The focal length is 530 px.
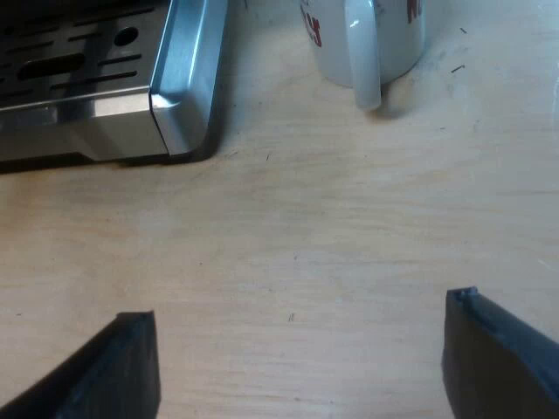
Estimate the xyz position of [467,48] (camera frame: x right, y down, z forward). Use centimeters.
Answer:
(12.3, -11.7, 36.8)

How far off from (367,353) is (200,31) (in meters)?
0.241

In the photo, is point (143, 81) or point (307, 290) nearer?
point (307, 290)

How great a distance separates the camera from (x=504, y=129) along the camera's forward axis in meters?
0.328

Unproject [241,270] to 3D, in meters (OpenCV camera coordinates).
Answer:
(-0.028, 0.031, 0.323)

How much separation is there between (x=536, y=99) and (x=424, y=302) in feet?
0.497

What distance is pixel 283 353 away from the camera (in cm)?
29.0

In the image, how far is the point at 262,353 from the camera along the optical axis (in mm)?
293

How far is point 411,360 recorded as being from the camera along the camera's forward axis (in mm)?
271

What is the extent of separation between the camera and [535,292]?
0.274m

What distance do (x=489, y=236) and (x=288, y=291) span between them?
11.6 centimetres

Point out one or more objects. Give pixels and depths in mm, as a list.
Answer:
- white mug (367, 39): 300 mm

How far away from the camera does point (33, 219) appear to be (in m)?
0.387

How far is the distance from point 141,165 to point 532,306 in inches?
10.64

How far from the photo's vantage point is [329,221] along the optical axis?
0.325 metres

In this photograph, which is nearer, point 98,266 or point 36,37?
point 98,266

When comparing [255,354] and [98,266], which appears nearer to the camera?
[255,354]

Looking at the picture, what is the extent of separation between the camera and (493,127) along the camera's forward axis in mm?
330
